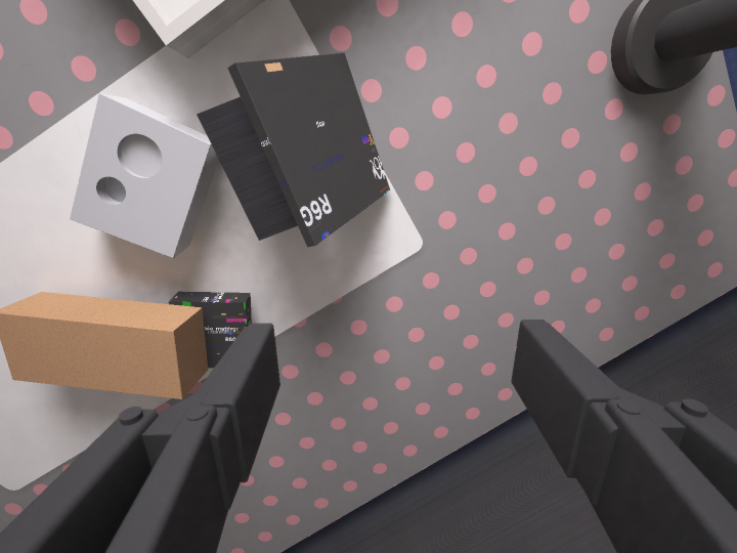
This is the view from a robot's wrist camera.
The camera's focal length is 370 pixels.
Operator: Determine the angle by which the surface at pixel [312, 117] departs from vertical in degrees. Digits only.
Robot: 37
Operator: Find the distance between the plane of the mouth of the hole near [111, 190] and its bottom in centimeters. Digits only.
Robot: 1.3
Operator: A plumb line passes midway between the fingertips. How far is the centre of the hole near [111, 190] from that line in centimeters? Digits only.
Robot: 20.1
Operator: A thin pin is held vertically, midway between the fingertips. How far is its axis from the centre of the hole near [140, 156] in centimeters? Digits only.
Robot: 18.1
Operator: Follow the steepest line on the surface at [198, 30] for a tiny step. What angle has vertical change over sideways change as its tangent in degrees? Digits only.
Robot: 90
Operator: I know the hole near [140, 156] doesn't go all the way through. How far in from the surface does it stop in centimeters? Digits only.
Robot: 0.6
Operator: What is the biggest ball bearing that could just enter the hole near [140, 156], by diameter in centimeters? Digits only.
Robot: 3.4
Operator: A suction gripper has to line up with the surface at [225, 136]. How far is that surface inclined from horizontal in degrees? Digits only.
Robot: 0
